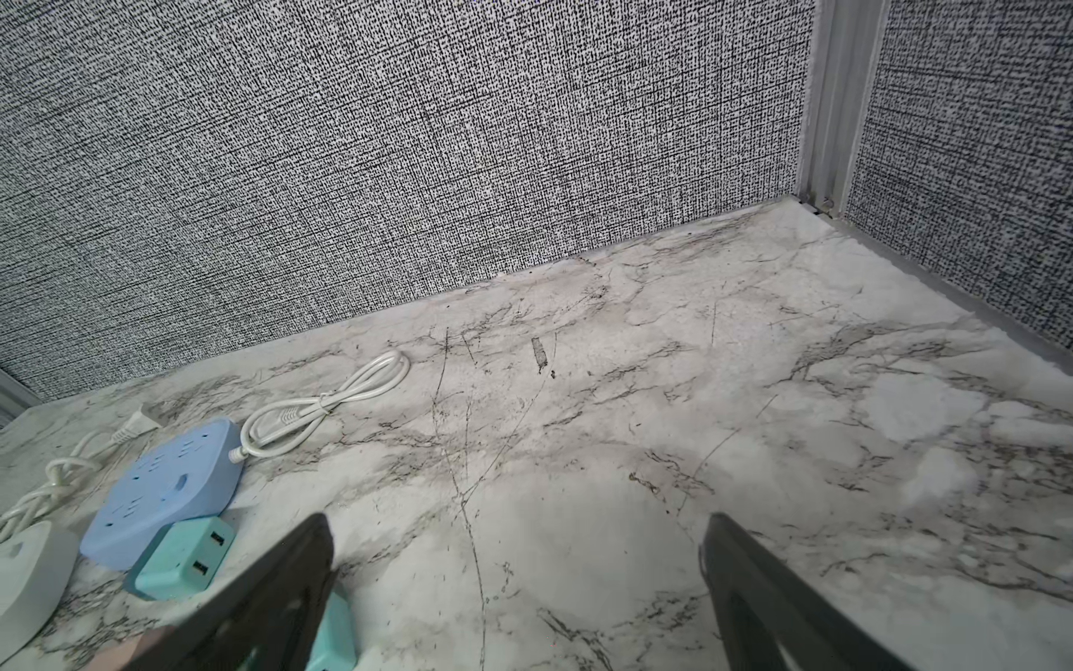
Which way should a virtual pan shift the view, left or right, so that the teal plug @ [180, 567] drifts toward the edge? Answer: right
Would the blue power strip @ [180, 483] be on the right or left hand side of a person looking over the camera's shoulder? Answer: left
